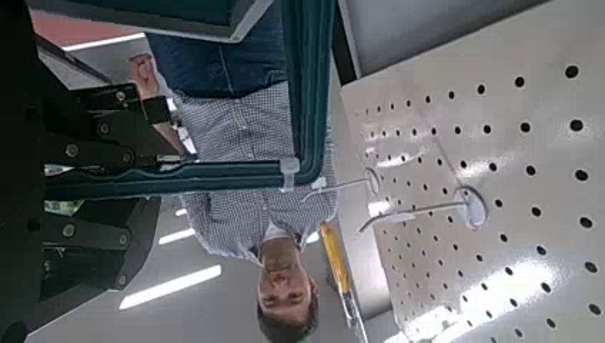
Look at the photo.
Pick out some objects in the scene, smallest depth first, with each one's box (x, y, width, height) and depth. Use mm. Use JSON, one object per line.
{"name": "white pegboard", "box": [342, 0, 263, 343], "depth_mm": 202}
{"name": "white pegboard hook", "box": [358, 186, 129, 48], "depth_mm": 261}
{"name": "yellow tool", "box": [321, 223, 47, 120], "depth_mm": 403}

